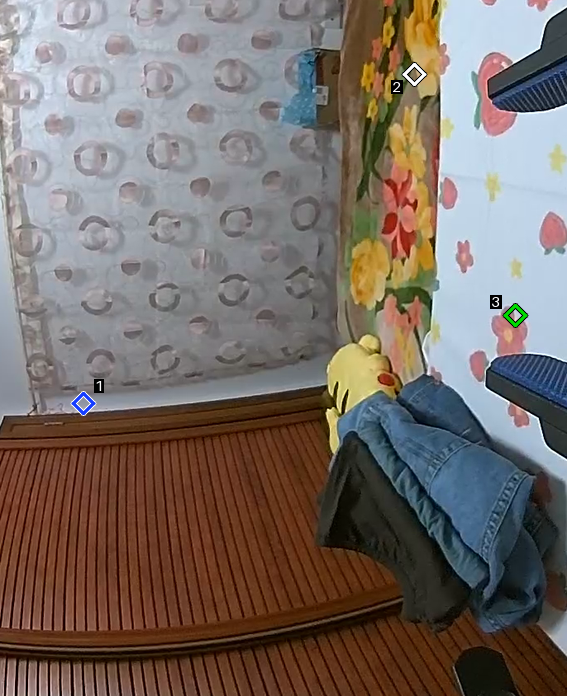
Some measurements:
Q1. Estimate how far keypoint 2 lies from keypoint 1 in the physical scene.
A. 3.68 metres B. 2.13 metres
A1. B.

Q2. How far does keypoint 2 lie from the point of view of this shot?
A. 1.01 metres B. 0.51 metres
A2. A.

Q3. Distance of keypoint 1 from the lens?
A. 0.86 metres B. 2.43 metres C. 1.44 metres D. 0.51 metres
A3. B.

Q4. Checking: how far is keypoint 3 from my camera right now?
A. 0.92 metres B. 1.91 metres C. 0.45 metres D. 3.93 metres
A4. C.

